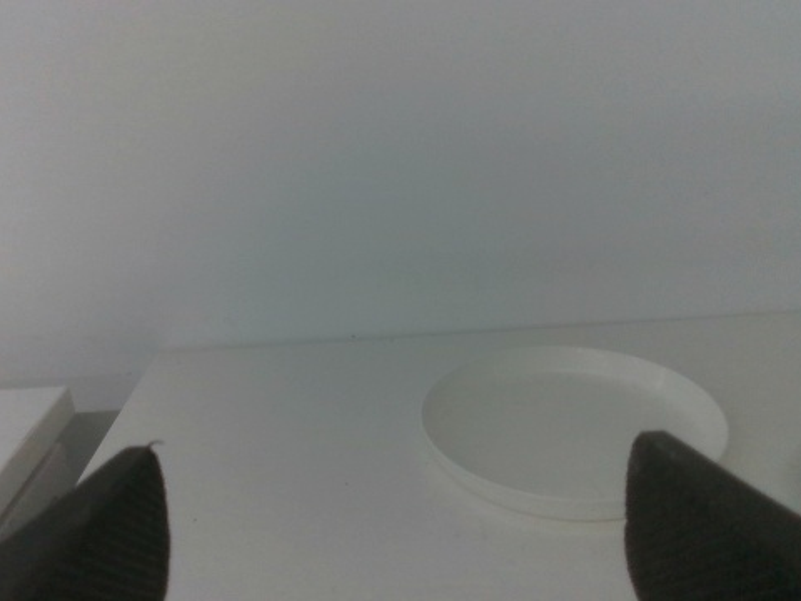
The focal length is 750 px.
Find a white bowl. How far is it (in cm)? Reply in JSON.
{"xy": [541, 411], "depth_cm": 51.0}
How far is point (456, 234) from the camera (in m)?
0.622
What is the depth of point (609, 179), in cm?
60.5
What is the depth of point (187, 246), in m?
0.625
